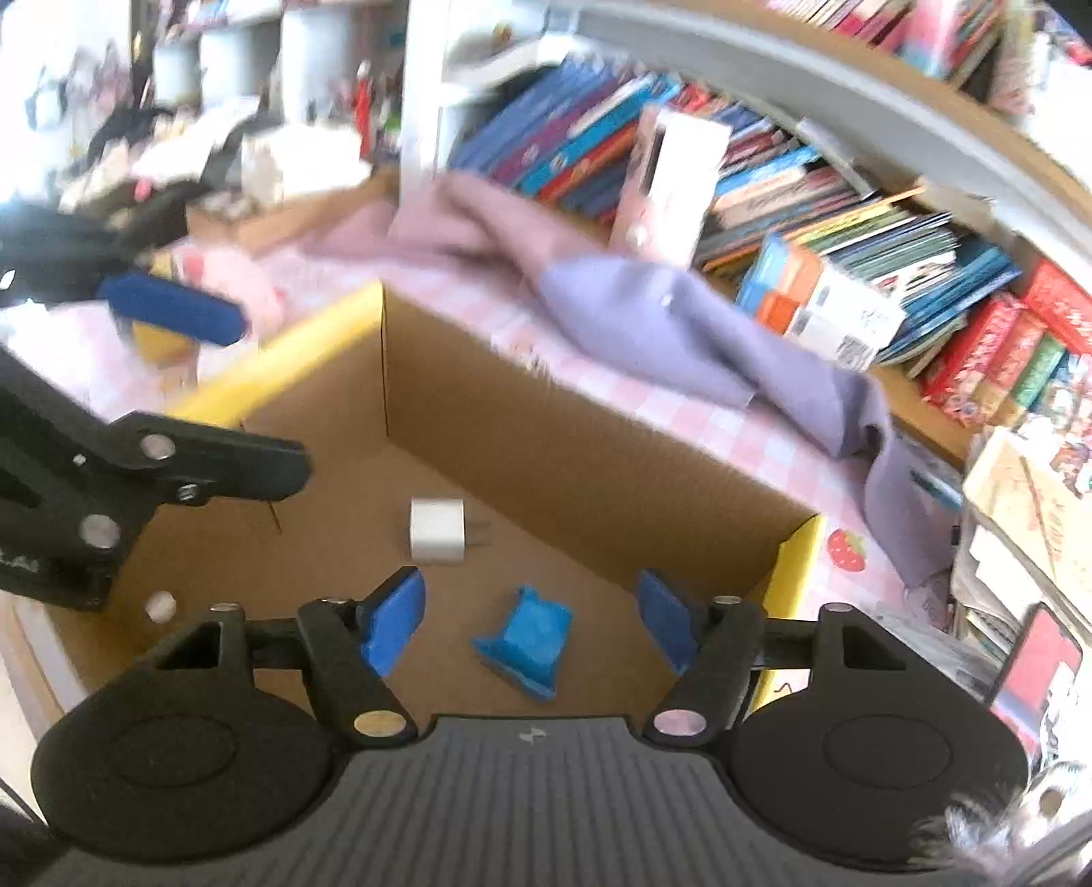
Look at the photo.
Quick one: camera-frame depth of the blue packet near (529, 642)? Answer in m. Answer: 0.229 m
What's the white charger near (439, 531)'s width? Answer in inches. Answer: 1.2 in
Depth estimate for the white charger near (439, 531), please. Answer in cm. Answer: 25.8 cm
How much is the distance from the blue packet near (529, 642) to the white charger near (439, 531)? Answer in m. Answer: 0.073 m
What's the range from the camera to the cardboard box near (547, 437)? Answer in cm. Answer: 23.7 cm
